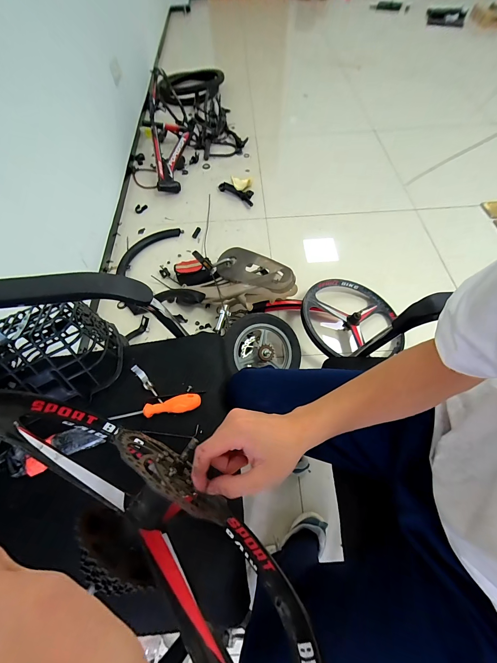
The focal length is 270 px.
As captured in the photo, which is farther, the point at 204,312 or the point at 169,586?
the point at 204,312

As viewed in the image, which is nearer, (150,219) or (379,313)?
(379,313)

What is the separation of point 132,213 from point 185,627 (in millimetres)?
1637

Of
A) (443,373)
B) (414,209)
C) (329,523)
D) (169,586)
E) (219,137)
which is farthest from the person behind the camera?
(219,137)

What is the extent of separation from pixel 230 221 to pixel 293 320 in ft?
2.155

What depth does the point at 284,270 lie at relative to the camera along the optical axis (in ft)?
3.164

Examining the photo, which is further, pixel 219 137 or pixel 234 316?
pixel 219 137

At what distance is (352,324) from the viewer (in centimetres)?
103.9

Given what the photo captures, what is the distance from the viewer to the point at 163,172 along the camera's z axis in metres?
1.463

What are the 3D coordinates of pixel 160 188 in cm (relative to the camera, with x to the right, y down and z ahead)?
(-46.9, -76.0, 144.8)

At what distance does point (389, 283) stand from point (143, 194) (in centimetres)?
150.1

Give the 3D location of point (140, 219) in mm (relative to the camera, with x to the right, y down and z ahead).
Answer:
(-569, -592, 1432)

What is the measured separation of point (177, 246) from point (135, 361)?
0.919 m

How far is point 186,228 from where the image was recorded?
1389 mm

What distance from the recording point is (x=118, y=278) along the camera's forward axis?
17.81 inches

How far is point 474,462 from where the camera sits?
1.131 ft

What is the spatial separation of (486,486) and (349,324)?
756 mm

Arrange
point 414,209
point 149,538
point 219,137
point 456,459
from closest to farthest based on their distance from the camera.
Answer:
point 149,538, point 456,459, point 414,209, point 219,137

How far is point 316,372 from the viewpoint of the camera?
50.2 centimetres

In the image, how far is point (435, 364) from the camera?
1.069 feet

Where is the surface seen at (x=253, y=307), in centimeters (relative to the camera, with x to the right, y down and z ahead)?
(2.1, -9.6, 109.7)

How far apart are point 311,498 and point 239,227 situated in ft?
3.993

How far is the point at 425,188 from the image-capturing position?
131.6 centimetres
